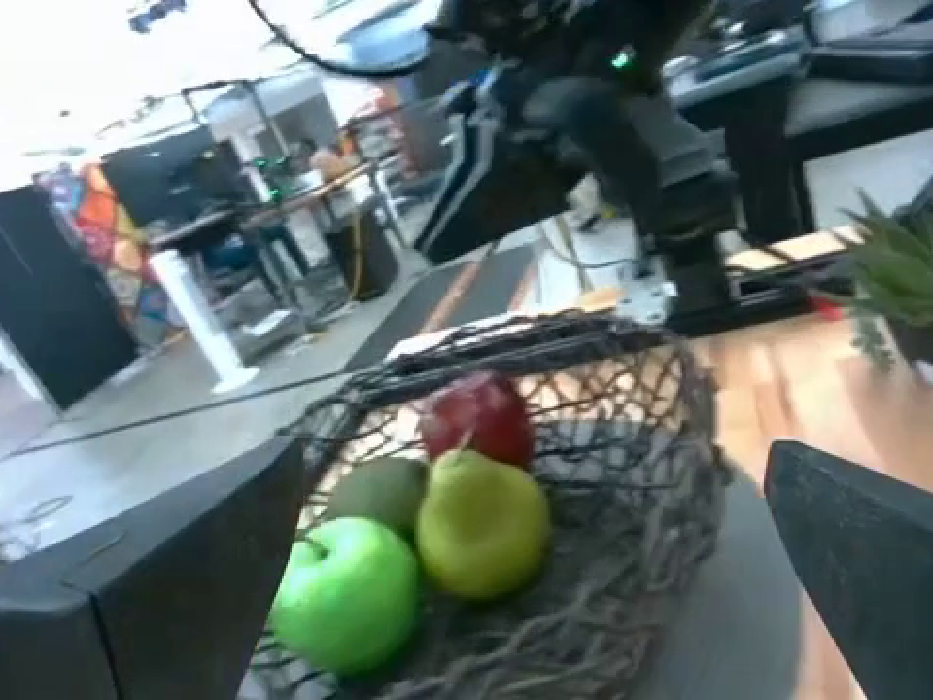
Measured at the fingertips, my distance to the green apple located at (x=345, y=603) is 25.1 cm.
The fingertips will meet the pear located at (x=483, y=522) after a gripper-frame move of 1.0 cm to the left, 14.5 cm down and 19.2 cm forward.
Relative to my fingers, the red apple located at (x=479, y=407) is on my left.
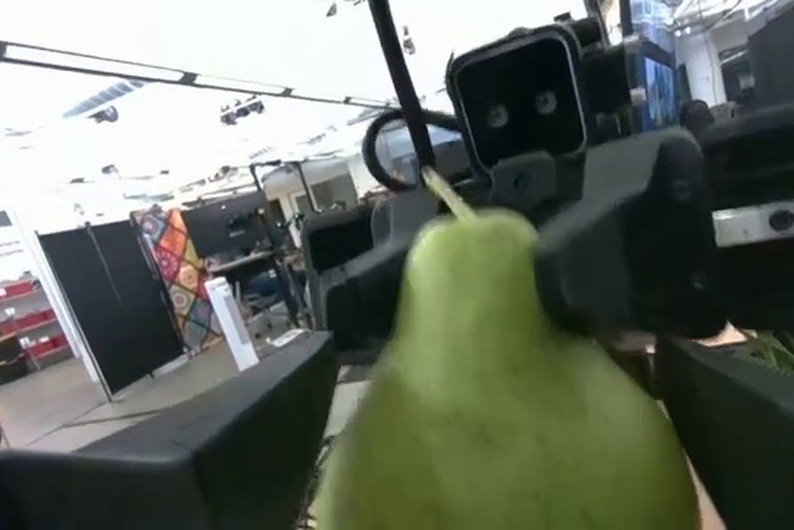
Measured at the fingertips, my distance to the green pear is 3.5 cm.
